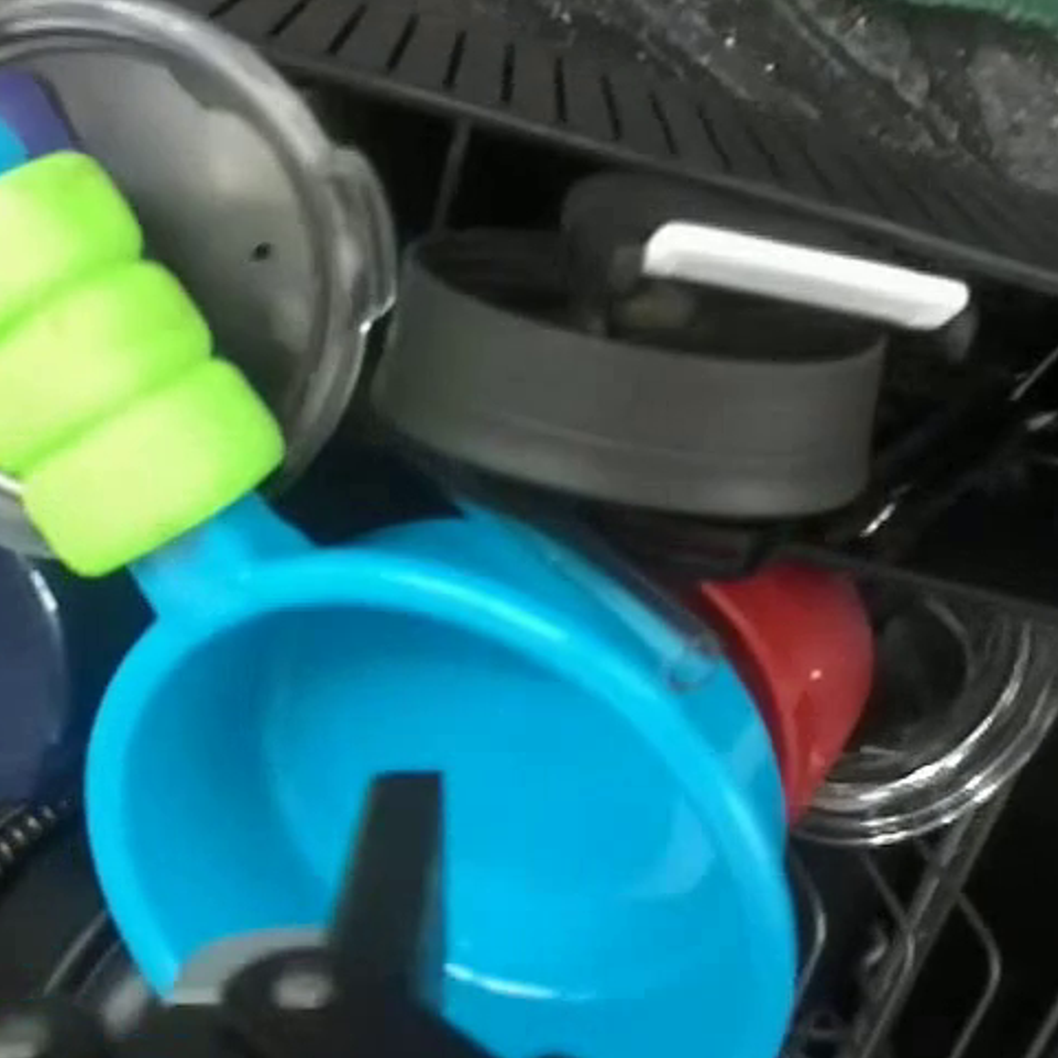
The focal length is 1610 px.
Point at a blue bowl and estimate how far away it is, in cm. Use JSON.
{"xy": [621, 830], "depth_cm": 27.6}
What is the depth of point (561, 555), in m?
0.242
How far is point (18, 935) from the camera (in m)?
0.293
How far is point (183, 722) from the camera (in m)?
0.258
